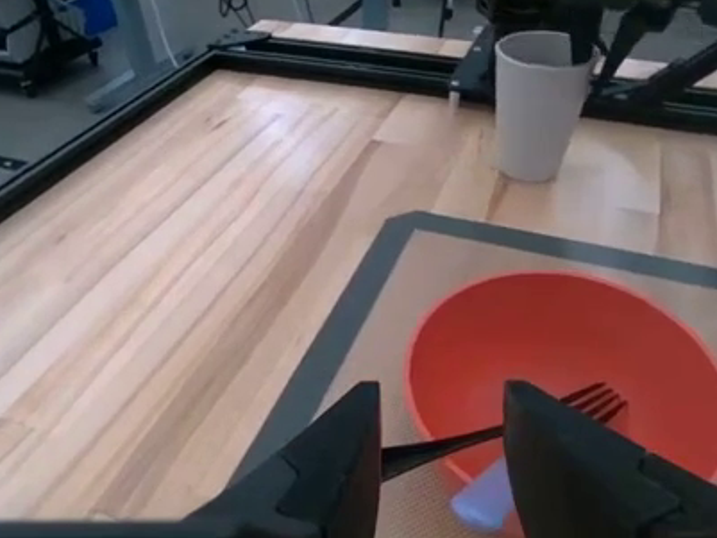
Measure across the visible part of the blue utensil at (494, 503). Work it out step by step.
True size ≈ 1.7 cm
Opposite edges: (474, 481), (506, 517)
Size in pixels = √((506 - 474)² + (517 - 481)²) = 48 px
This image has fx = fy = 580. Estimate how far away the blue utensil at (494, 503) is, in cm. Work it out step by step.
Depth = focal length · true size / size in pixels = 580 · 1.7 / 48 = 20.5 cm
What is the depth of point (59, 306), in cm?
41.2
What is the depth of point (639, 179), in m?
0.531
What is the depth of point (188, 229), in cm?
47.8
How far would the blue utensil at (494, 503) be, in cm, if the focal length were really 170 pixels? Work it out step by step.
Depth = focal length · true size / size in pixels = 170 · 1.7 / 48 = 6.0 cm
